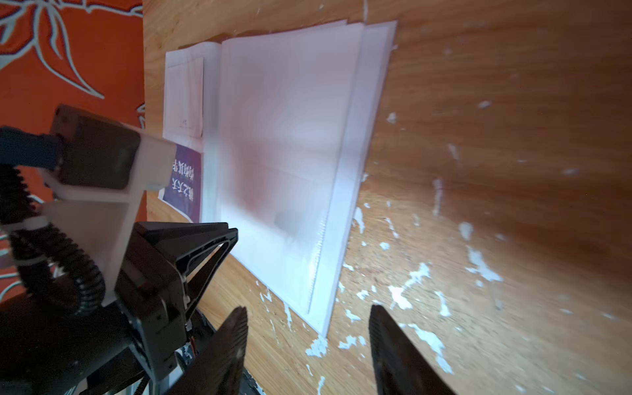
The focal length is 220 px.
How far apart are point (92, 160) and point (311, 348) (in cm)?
21.7

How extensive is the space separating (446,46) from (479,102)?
37 millimetres

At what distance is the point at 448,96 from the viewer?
0.130 metres

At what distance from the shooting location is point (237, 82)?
0.254m

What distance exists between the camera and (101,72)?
484 mm

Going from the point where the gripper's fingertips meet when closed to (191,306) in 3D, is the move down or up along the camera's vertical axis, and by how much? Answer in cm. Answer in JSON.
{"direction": "down", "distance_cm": 3.2}

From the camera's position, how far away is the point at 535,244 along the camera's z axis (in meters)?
0.110

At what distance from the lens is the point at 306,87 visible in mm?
194

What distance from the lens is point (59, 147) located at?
103 millimetres

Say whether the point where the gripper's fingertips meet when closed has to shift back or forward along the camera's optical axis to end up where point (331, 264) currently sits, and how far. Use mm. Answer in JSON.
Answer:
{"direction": "forward", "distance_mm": 95}

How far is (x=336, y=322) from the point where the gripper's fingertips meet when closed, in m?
0.114

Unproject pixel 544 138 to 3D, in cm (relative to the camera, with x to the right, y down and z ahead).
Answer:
(11.3, -2.4, 10.6)

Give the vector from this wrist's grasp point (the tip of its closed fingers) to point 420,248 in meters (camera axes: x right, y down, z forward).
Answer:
(0.072, -0.017, 0.050)

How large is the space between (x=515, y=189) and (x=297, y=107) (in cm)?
16.3

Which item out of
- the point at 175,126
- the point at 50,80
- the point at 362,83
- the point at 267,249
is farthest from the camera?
the point at 50,80

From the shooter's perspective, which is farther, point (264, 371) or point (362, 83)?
point (264, 371)

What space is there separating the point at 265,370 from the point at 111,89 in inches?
24.55

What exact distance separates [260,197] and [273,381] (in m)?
0.203

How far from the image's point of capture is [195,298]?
0.176 m

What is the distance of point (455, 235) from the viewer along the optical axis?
132 mm

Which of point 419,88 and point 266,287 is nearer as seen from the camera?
point 419,88

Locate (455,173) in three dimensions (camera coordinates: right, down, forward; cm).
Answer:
(8.6, -1.1, 13.0)

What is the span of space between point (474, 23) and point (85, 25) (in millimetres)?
684

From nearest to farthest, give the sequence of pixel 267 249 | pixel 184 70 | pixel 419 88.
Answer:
1. pixel 419 88
2. pixel 267 249
3. pixel 184 70

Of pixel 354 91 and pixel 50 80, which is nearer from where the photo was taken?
pixel 354 91

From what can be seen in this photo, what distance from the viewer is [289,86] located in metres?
0.205

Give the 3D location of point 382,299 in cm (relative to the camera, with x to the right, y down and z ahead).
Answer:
(5.4, 7.3, 16.4)
